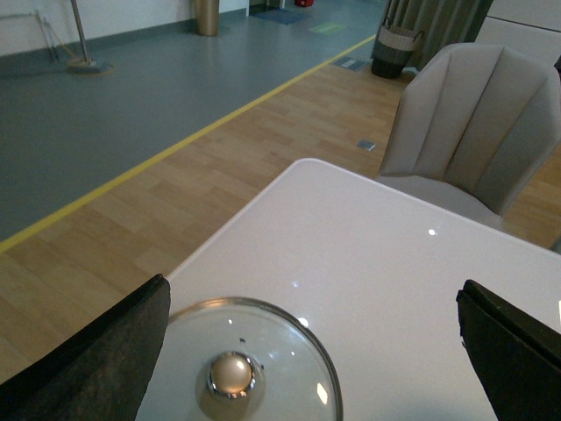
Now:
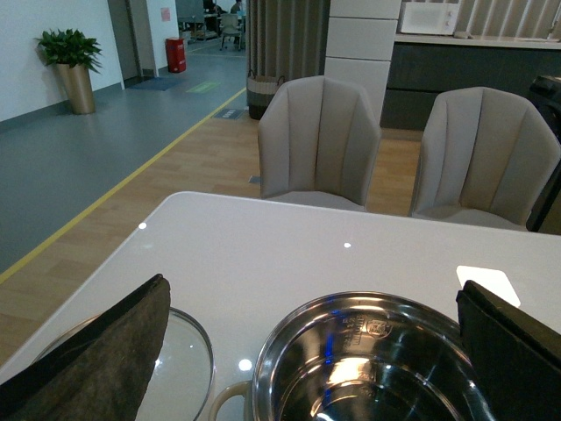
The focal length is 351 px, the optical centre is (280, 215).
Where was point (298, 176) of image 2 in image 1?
[428, 160]
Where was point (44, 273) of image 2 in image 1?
[146, 189]
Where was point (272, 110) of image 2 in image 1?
[425, 76]
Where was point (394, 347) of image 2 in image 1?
out of view
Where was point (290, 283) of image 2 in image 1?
[436, 322]
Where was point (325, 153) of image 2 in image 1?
[472, 141]
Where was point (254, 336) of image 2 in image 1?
[390, 387]
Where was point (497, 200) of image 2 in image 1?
out of view
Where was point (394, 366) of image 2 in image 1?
out of view
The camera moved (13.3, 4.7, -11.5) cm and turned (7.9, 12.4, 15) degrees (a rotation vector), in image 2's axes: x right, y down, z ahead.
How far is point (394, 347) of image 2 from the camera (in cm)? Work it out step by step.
Match in image 1: out of view, so can't triangulate
Depth by eye ≈ 37.5 cm
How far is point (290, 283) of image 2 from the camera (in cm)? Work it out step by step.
Match in image 1: (436, 322)
Lens distortion: small
Corrected for the turn = (436, 322) rotated by (-7.9, -12.4, -15) degrees = (384, 333)
Disparity in x = 384 − 290 = 94 px
Pixels from centre = 384 − 280 = 104 px
Depth = (focal length × move right − pixels from centre × move ahead) / disparity = (351 × 13.3 − 104 × (-11.5)) / 94 = (4668.3 − (-1196)) / 94 = 5864.3 / 94 = 62.4 cm
